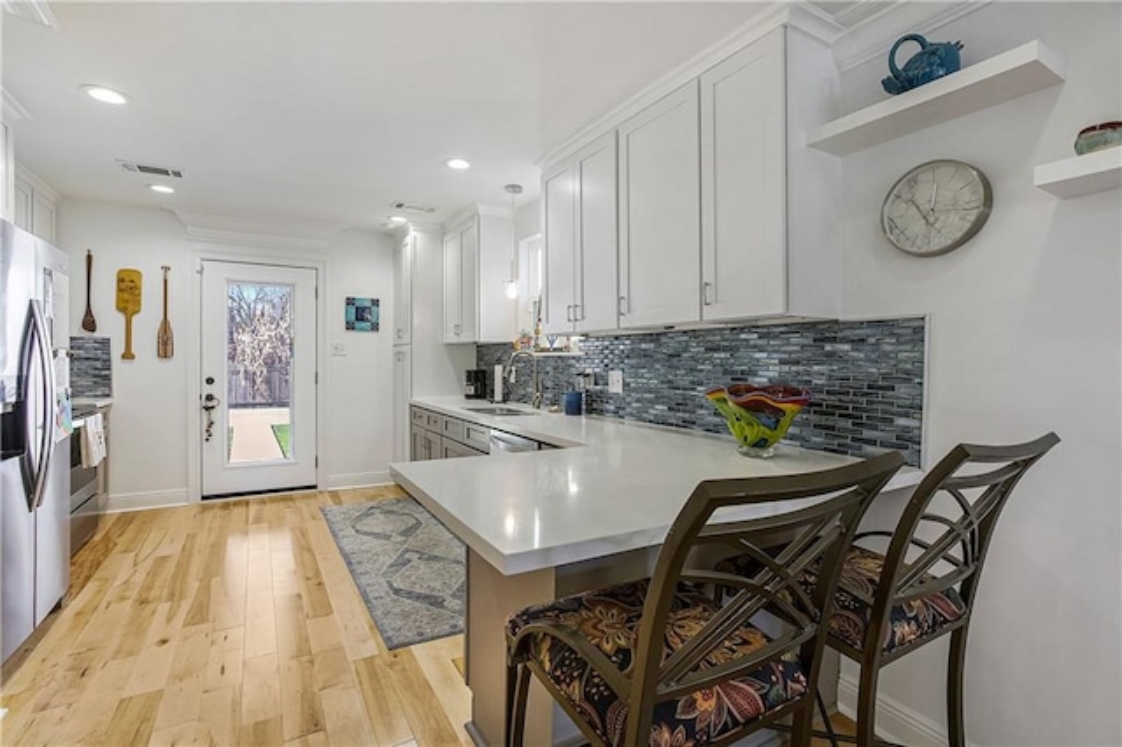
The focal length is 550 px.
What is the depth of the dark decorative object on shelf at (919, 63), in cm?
158.2
